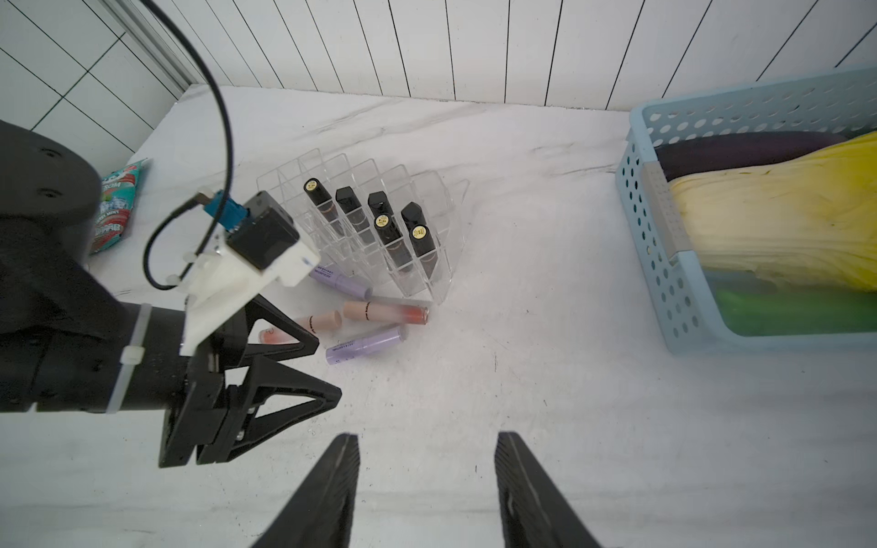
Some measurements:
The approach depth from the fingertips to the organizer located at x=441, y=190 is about 0.34 meters.
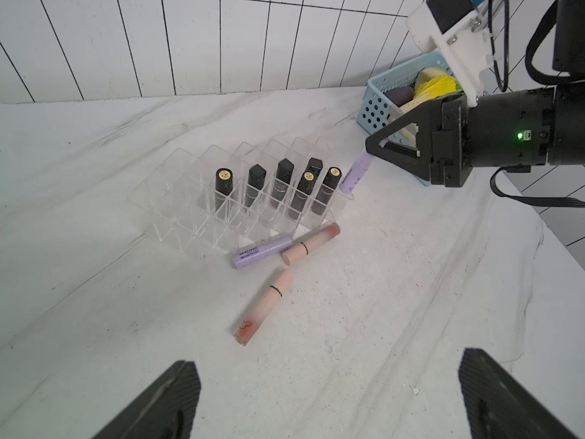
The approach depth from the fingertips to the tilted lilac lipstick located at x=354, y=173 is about 0.21 meters.
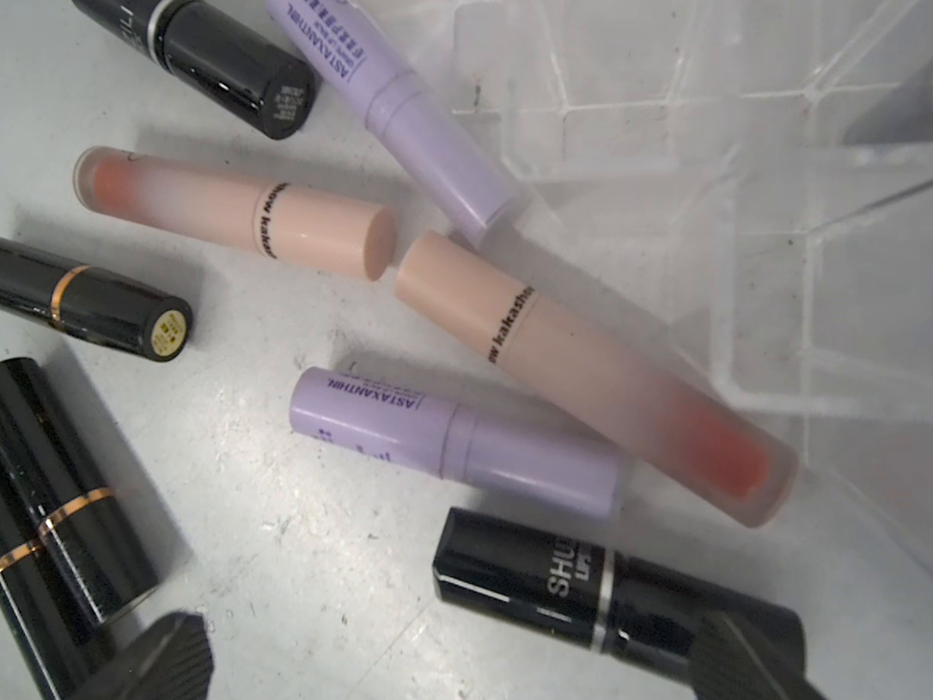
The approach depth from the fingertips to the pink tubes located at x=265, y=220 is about 0.08 meters.
